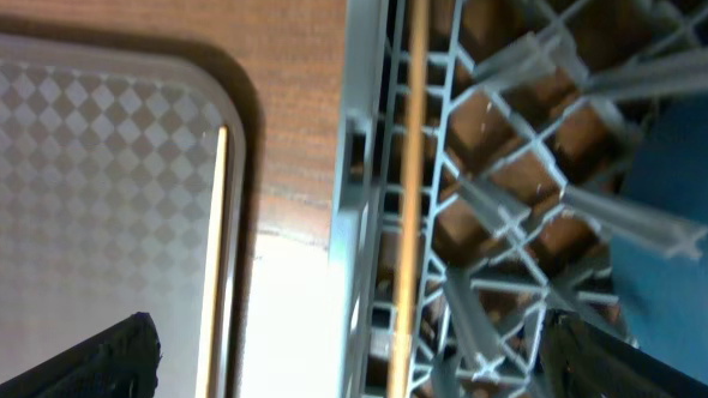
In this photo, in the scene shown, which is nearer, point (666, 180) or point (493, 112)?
point (666, 180)

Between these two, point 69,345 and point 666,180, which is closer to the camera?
point 666,180

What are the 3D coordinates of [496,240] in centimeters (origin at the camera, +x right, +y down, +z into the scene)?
(7.7, 2.3, 21.4)

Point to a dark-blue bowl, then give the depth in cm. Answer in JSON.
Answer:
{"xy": [677, 307], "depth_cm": 14.6}

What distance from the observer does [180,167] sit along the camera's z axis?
233 mm

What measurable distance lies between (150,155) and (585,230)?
25.4 centimetres

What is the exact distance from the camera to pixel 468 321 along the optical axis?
0.529 ft

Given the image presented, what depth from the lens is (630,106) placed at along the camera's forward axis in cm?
19.3

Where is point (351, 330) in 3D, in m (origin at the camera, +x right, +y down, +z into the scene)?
(-0.001, 0.049, 0.145)

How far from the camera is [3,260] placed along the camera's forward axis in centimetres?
25.8

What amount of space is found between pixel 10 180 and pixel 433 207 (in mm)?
272

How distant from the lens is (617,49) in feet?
0.625

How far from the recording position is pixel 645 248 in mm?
155

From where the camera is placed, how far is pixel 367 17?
119 millimetres

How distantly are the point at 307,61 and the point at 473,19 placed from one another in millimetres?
89

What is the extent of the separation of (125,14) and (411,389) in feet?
0.903

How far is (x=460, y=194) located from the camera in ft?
0.650

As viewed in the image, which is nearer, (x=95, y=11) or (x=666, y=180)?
(x=666, y=180)
